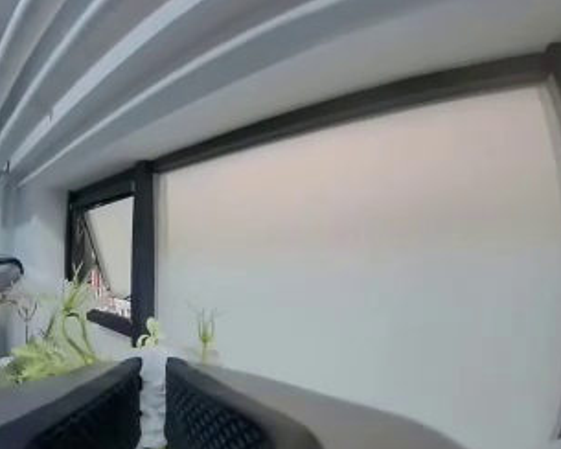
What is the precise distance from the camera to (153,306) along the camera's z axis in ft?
3.91

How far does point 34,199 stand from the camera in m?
1.31

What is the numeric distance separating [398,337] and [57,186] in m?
1.93

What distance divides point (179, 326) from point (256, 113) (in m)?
0.92

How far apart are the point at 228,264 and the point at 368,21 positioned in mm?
859

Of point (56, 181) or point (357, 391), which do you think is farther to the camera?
point (56, 181)

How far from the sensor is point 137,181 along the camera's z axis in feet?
3.91

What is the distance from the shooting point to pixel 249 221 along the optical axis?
1.03 metres

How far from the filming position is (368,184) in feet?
2.87

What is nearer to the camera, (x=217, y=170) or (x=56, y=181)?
(x=217, y=170)

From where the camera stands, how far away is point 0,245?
54.98 inches

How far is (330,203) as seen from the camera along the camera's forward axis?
918 mm

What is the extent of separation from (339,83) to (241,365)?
981 millimetres

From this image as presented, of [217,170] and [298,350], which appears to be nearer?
[298,350]

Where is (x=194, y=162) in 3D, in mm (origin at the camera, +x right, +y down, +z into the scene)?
(-352, -265, 1138)

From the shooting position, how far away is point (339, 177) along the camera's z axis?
91.0cm

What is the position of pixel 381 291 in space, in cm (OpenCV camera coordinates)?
(29.7, 18.8, 84.8)

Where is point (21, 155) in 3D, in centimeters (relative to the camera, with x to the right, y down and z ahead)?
(-158.3, -46.3, 120.9)

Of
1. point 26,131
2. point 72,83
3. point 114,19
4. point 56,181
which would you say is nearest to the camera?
point 114,19

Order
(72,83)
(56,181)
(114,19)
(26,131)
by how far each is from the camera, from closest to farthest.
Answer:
(114,19) < (72,83) < (26,131) < (56,181)

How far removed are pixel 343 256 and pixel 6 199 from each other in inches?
93.11

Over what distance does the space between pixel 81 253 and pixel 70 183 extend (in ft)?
1.62

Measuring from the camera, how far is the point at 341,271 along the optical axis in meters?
0.90
